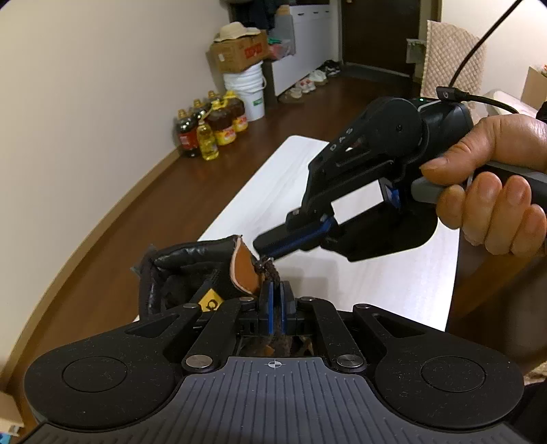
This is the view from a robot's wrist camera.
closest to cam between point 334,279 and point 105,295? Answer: Point 334,279
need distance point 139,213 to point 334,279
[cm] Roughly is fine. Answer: Approximately 150 centimetres
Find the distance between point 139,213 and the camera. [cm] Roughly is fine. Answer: Approximately 148 centimetres
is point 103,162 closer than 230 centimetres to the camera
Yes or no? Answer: Yes
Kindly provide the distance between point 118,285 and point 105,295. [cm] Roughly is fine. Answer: Approximately 11 centimetres
